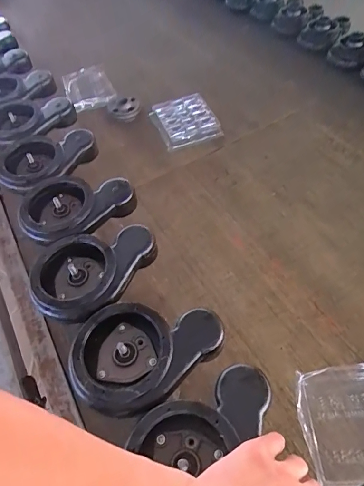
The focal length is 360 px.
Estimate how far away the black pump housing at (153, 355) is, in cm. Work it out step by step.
Endpoints: (70, 349), (218, 349)
Physical span ≈ 16.4 cm
Span in pixels = 218 − 70 = 148 px
Distance from the camera = focal length × physical span ÷ span in pixels = 360 × 16.4 ÷ 148 = 39.9 cm
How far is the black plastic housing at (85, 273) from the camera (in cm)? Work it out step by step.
Endpoints: (34, 304), (151, 233)
Physical span ≈ 18.1 cm
Span in pixels = √((151 − 34)² + (304 − 233)²) = 137 px
Distance from the camera = focal length × physical span ÷ span in pixels = 360 × 18.1 ÷ 137 = 47.6 cm
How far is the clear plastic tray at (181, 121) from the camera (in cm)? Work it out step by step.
Endpoints: (157, 129), (214, 113)
Physical span ≈ 14.9 cm
Span in pixels = √((214 − 157)² + (129 − 113)²) = 59 px
Distance from the camera = focal length × physical span ÷ span in pixels = 360 × 14.9 ÷ 59 = 90.9 cm
